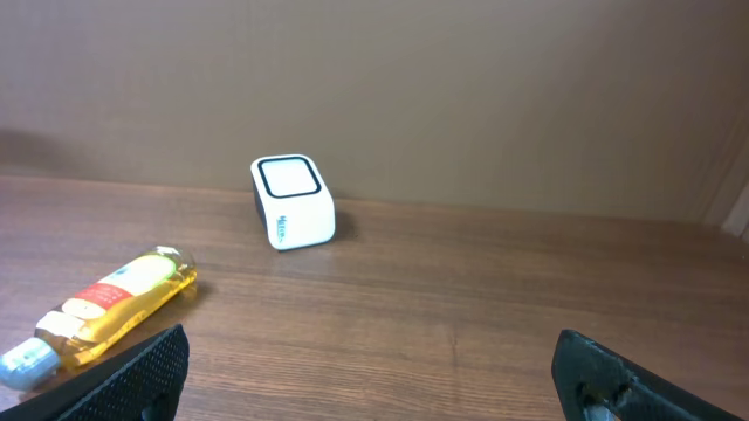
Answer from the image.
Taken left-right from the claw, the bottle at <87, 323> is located 0.23 m to the left.
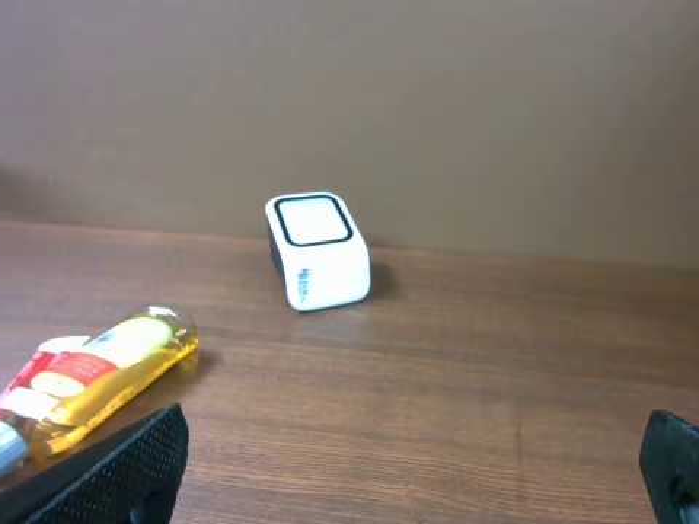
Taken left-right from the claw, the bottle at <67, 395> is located 0.23 m to the left.
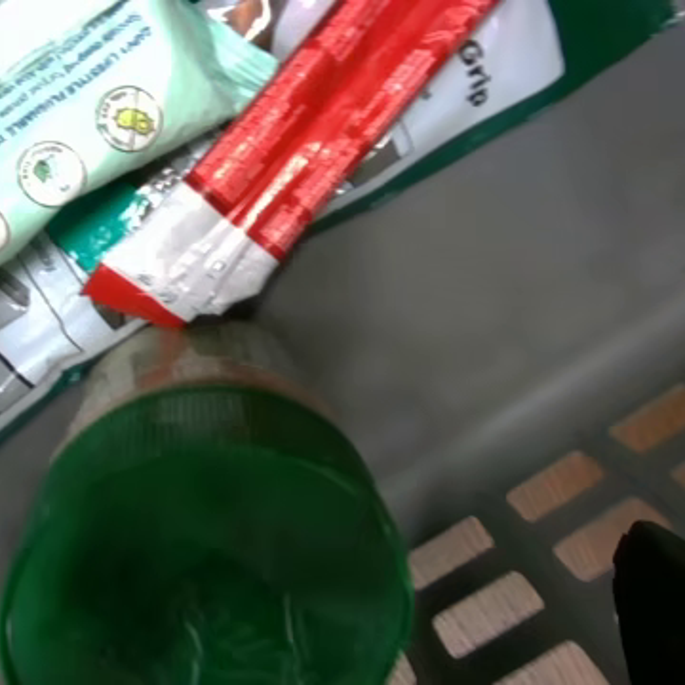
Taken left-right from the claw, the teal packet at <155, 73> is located 0.03 m to the left.
